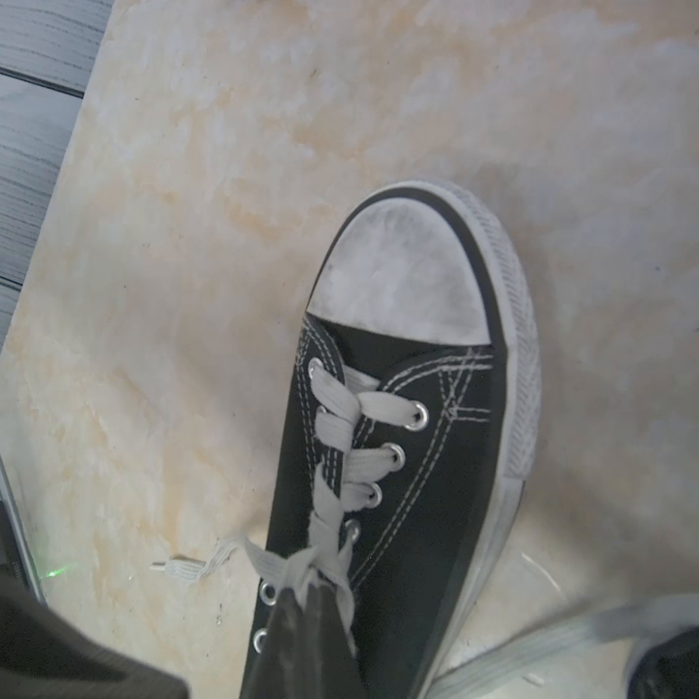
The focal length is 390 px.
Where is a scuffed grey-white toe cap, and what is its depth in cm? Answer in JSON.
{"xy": [396, 285], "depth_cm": 12.5}
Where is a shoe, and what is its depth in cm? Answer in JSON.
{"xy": [415, 387], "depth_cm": 12.0}
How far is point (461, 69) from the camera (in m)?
0.160
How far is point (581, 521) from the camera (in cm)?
12.2
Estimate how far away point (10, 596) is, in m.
0.105
